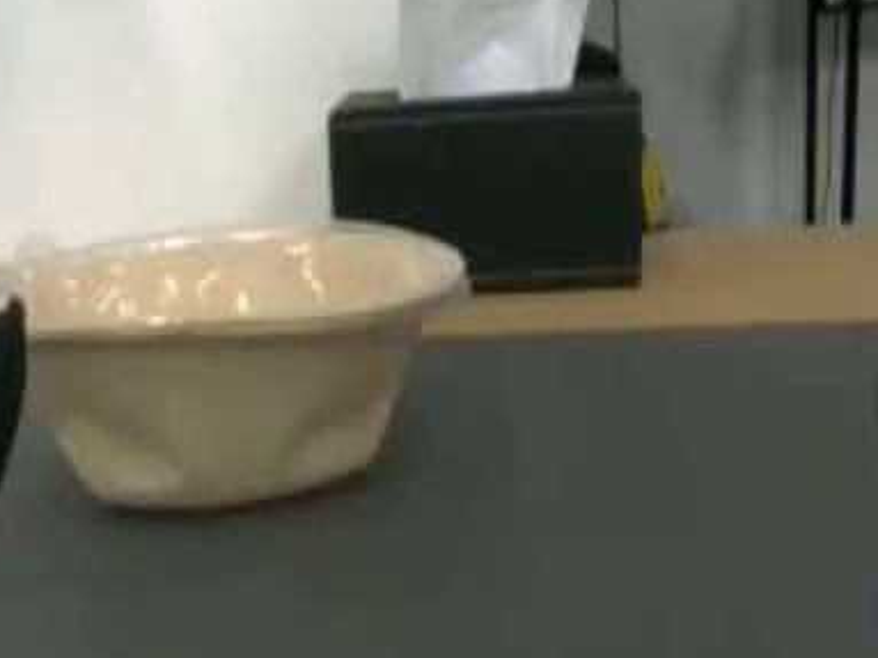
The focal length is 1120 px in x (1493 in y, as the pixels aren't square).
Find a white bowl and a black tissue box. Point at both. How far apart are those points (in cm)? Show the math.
White bowl: at (209, 367), depth ~ 42.0 cm
Black tissue box: at (523, 179), depth ~ 70.6 cm
Offset across the image ~ 18.3 cm
Depth offset = 70.6 - 42.0 = 28.6 cm
Total distance = sqrt(offset across the image**2 + depth offset**2) = sqrt(18.3**2 + 28.6**2) = 34.0 cm
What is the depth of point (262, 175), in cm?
88.4
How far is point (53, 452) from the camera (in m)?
0.530
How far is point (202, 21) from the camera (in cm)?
86.9
